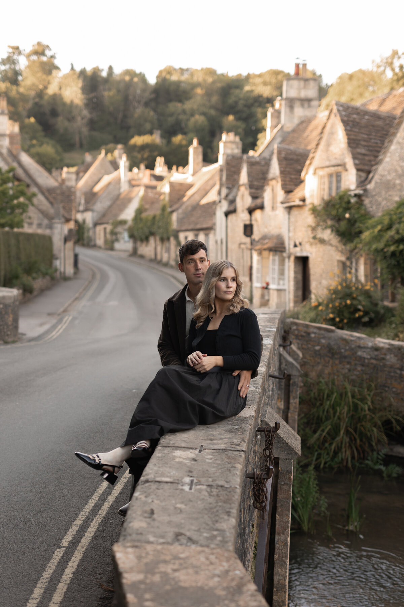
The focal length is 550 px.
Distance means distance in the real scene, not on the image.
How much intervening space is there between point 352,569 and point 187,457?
696 centimetres

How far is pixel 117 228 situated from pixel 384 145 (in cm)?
4903

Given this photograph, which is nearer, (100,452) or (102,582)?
(102,582)

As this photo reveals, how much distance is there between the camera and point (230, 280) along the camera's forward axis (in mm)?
4613

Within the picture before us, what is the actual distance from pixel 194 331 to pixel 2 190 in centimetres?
2459

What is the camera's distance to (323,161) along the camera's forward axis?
21391 millimetres

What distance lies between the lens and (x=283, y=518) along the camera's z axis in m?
7.03

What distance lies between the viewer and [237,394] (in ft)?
14.8

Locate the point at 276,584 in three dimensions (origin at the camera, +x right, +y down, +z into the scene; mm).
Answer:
(933, 3532, 6863)

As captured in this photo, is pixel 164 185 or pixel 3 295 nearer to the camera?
pixel 3 295

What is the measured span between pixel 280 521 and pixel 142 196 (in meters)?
55.1

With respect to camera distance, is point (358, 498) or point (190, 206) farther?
point (190, 206)

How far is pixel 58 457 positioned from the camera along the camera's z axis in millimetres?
6578

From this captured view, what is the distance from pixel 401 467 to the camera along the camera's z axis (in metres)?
13.4

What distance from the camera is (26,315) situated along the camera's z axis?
2352cm

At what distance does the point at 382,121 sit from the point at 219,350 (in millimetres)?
19613

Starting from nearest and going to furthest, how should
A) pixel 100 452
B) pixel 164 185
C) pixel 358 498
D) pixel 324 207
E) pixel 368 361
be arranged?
pixel 100 452
pixel 358 498
pixel 368 361
pixel 324 207
pixel 164 185

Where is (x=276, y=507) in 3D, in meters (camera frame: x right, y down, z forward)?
(0.96, 2.61, 6.99)

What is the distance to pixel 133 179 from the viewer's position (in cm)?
7406

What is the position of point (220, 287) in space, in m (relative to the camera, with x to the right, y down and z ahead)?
(0.15, -0.13, 4.61)

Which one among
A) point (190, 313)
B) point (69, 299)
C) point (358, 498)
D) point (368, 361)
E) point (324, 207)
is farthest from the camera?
point (69, 299)

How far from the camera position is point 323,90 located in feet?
256

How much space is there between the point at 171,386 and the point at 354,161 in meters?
17.7
